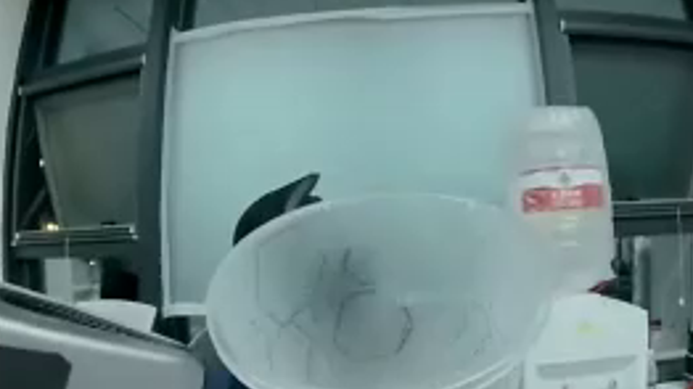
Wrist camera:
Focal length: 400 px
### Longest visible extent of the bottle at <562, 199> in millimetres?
442mm

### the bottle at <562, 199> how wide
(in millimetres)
226mm

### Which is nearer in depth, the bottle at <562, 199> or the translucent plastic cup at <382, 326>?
the translucent plastic cup

